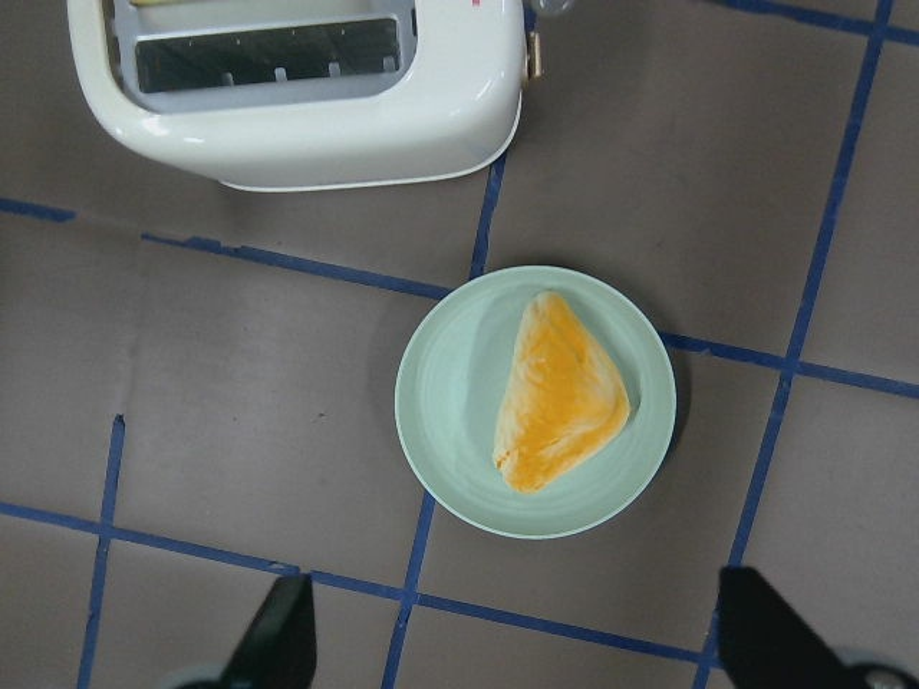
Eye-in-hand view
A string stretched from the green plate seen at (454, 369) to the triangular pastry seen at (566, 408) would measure 90 millimeters.
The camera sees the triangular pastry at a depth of 447 millimeters.
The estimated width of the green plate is 199 millimeters.
